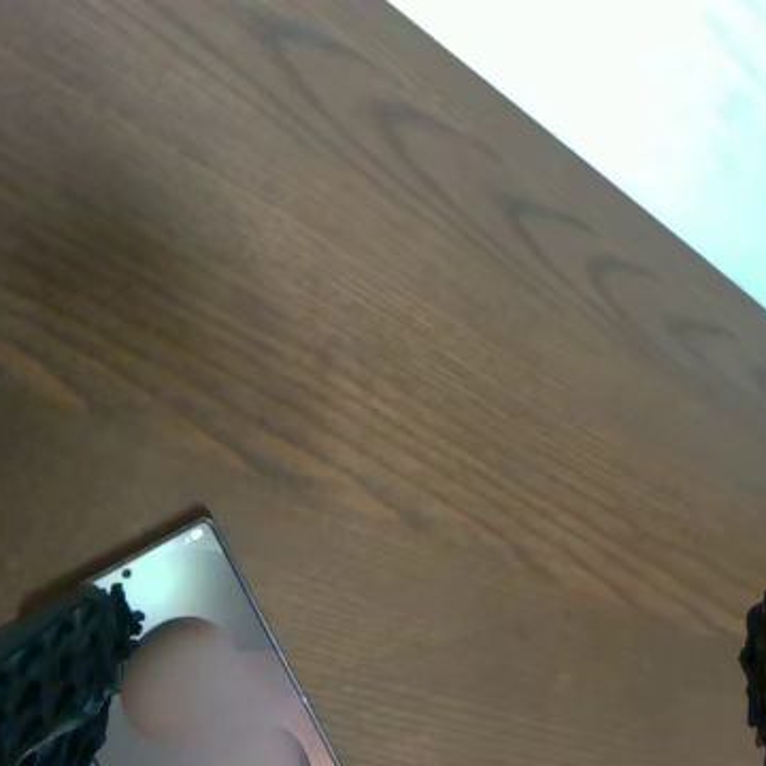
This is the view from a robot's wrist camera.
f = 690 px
What distance separates the phone from the camera? Reply in plain English.
The phone has a depth from the camera of 26.7 cm.
How far must the arm move sideways so the gripper is aligned with the phone? Reply in plain English.
For the fingers to line up with the phone, the hand should shift 8.9 cm to the left.
Which direction along the image's vertical axis must the gripper shift to point at the phone? Reply in plain English.
In image space, the end effector points at the phone after moving down.
